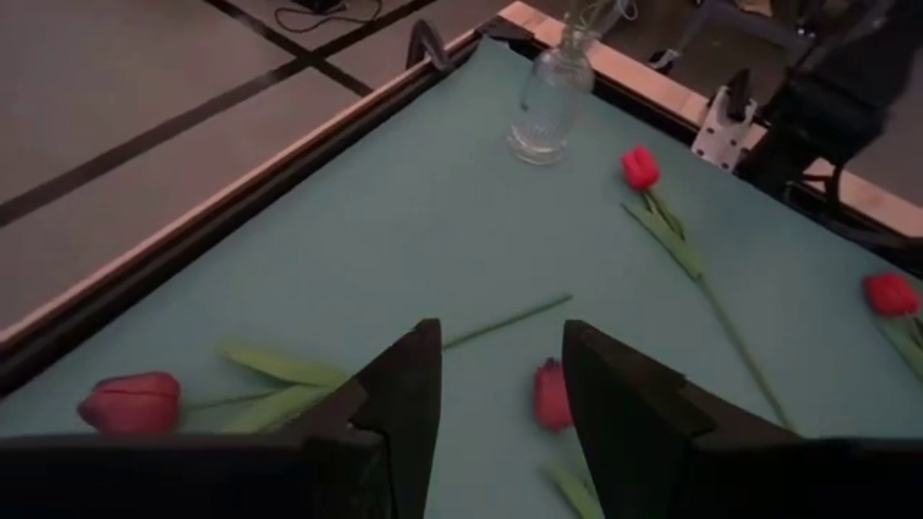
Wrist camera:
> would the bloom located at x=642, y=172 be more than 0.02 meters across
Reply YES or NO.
YES
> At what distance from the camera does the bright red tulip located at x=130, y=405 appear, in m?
That's 0.26 meters.
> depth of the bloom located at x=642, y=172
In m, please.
Roughly 0.48 meters.
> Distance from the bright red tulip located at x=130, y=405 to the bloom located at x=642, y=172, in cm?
approx 47 centimeters
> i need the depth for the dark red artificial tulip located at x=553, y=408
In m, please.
Looks like 0.31 meters.
